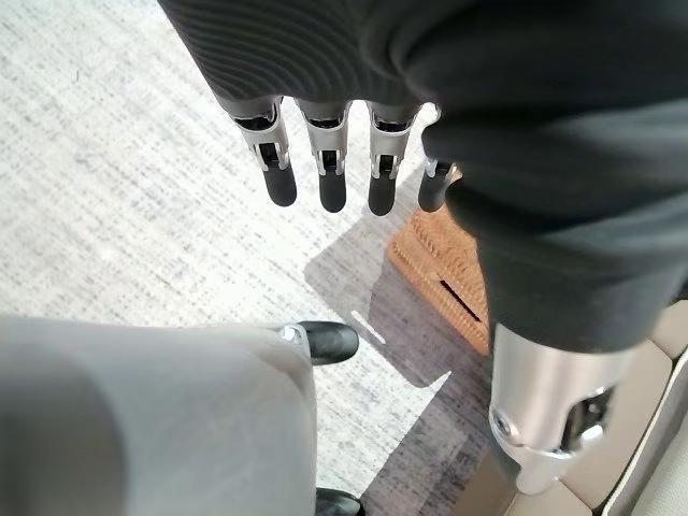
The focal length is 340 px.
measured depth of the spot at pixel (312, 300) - 53.8 centimeters
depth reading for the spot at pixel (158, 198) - 51.0 centimeters
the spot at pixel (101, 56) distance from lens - 52.5 centimeters
